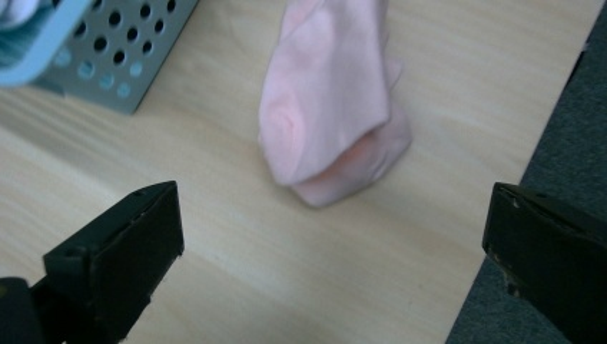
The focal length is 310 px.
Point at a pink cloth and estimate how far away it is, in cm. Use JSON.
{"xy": [335, 136], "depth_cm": 18.0}
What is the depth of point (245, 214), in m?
0.199
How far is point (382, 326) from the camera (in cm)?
18.7
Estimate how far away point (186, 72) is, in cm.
21.1
